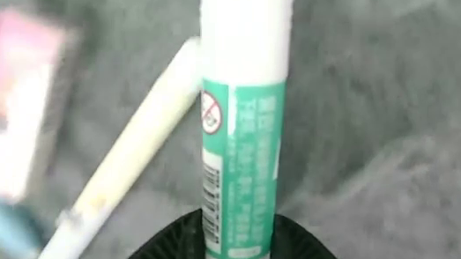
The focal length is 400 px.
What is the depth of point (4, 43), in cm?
10.7
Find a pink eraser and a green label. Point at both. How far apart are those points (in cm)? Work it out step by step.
Pink eraser: pixel (18, 102), depth ≈ 11.4 cm
Green label: pixel (241, 119), depth ≈ 9.5 cm
Offset across the image ≈ 6.5 cm
Depth offset = 11.4 - 9.5 = 1.9 cm
Distance = √(offset across the image² + depth offset²) = √(6.5² + 1.9²) = 6.8 cm
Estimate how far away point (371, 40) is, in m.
0.114
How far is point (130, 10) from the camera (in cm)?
11.3
